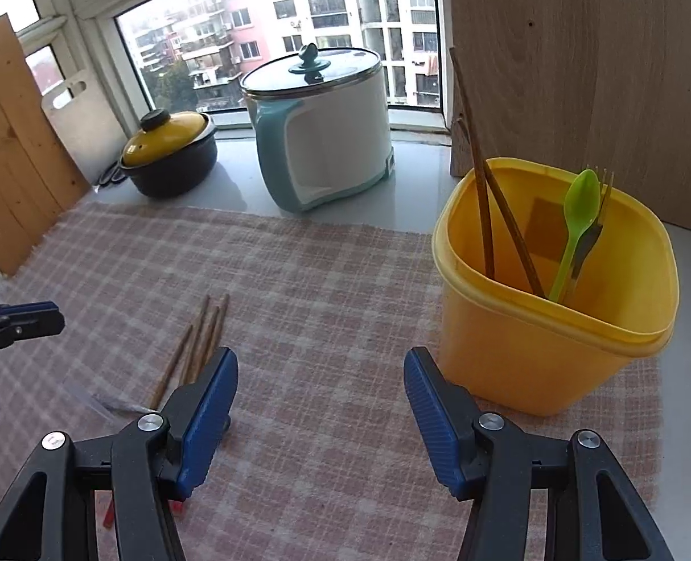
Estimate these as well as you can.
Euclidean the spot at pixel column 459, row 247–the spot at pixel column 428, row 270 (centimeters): 12.5
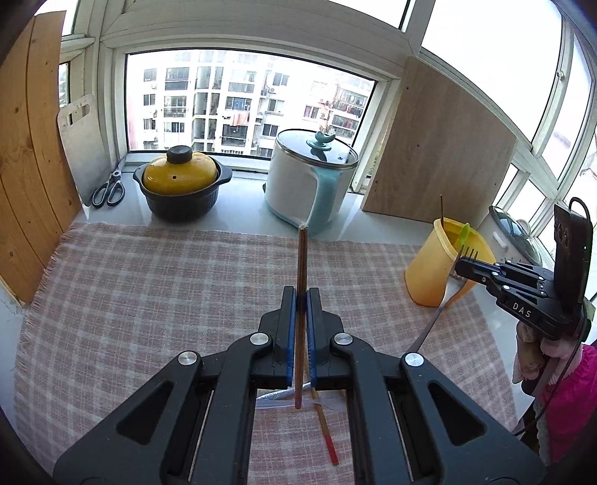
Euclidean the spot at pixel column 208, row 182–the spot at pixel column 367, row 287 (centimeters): 33.7
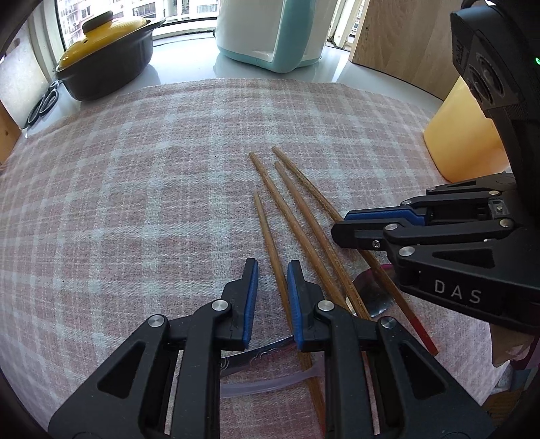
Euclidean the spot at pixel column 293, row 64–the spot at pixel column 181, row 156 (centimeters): 16.3
